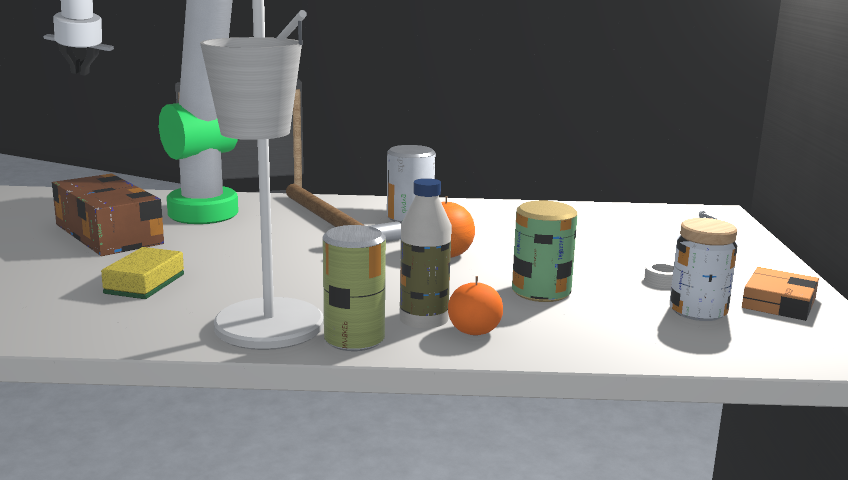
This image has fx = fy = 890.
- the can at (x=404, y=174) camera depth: 135.2 cm
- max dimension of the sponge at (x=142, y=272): 10.5 cm
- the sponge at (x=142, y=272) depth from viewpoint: 106.4 cm
